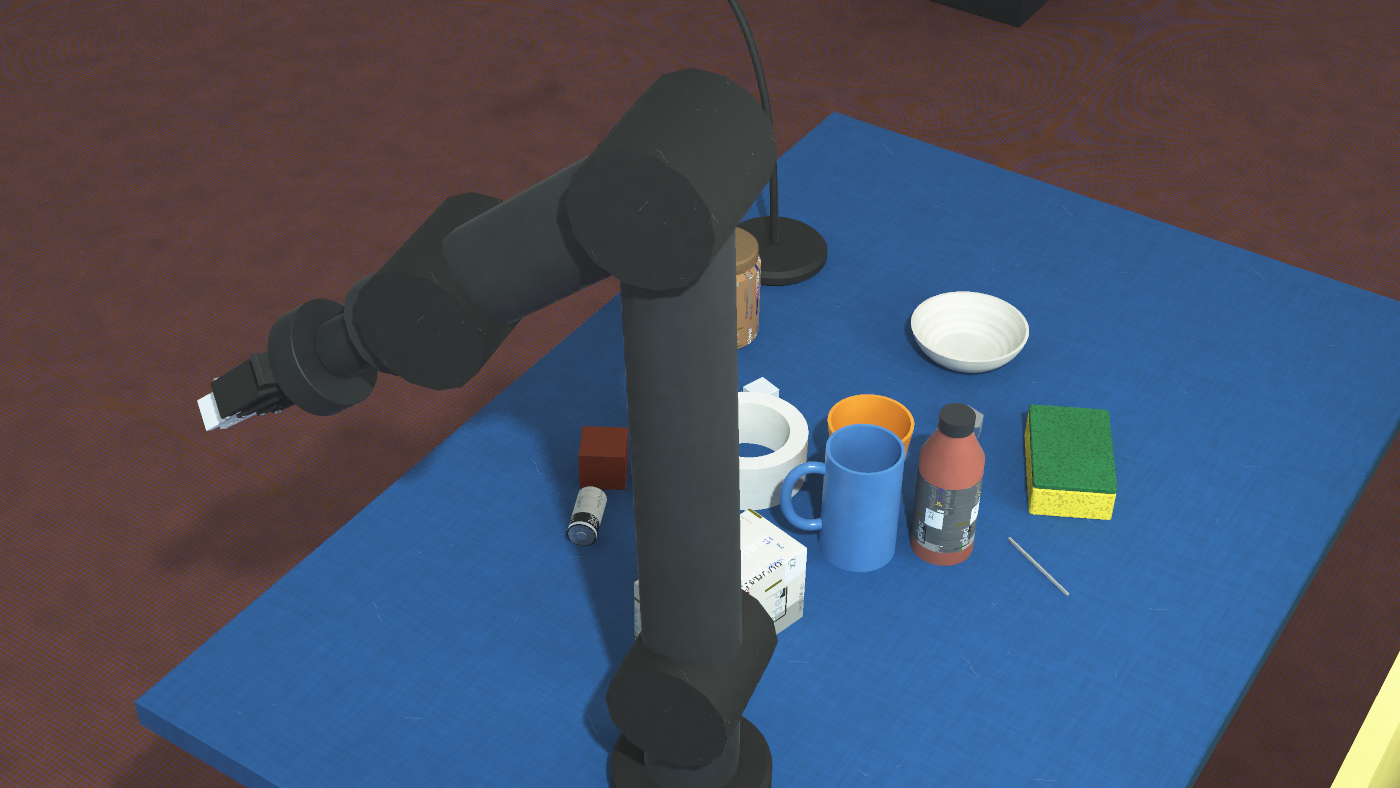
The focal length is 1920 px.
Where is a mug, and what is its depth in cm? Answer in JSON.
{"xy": [854, 497], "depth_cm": 159.7}
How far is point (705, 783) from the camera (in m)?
1.406
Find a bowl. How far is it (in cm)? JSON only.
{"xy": [969, 331], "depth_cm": 191.0}
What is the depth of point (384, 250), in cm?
344.2
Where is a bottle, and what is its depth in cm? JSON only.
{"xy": [948, 489], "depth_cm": 160.2}
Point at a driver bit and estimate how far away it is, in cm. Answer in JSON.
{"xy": [1038, 566], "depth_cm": 165.3}
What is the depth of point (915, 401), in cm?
183.1
